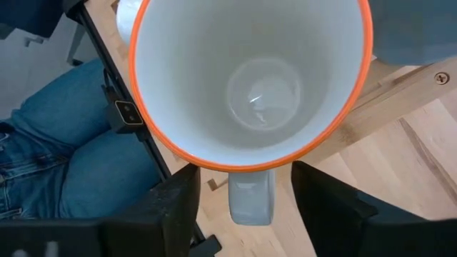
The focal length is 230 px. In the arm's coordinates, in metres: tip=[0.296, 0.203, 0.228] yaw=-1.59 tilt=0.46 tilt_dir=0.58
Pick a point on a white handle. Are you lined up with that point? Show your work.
White handle: at (251, 185)
Going straight down, the gripper lands at: (249, 168)
Error right in the image ≈ 0.004 m
Error up in the image ≈ -0.005 m
Image right, in the arm's axes = (cos(yaw), sin(yaw)) = (cos(-1.59), sin(-1.59)) = (-0.019, -1.000)
Image up, in the arm's axes = (-sin(yaw), cos(yaw)) = (1.000, -0.019)
Move = error right × image right + error up × image up = 0.004 × (-0.019, -1.000) + (-0.005) × (1.000, -0.019) = (-0.005, -0.004) m
New position = tip + move = (0.296, 0.203) + (-0.005, -0.004) = (0.291, 0.199) m
Length of the move = √((-0.005)² + (-0.004)²) = 0.006 m
Lined up (within 0.02 m)? 0.006 < 0.02, so yes
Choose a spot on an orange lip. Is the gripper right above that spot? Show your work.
Orange lip: at (211, 165)
Going straight down, the gripper lands at: (249, 168)
Error right in the image ≈ -0.007 m
Error up in the image ≈ 0.006 m
Image right, in the arm's axes = (cos(yaw), sin(yaw)) = (cos(-1.59), sin(-1.59)) = (-0.019, -1.000)
Image up, in the arm's axes = (-sin(yaw), cos(yaw)) = (1.000, -0.019)
Move = error right × image right + error up × image up = -0.007 × (-0.019, -1.000) + 0.006 × (1.000, -0.019) = (0.006, 0.007) m
New position = tip + move = (0.296, 0.203) + (0.006, 0.007) = (0.302, 0.210) m
Length of the move = √(0.006² + 0.007²) = 0.009 m
Lined up (within 0.02 m)? 0.009 < 0.02, so yes
